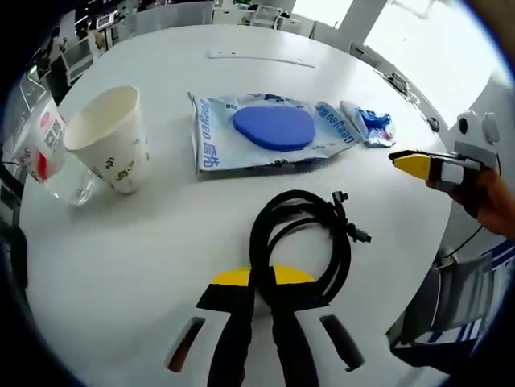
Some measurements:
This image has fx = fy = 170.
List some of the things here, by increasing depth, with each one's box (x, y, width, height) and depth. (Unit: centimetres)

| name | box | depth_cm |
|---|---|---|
| small blue white packet | [189, 94, 173, 78] | 16.2 |
| small blue white packet | [340, 101, 56, 47] | 26.7 |

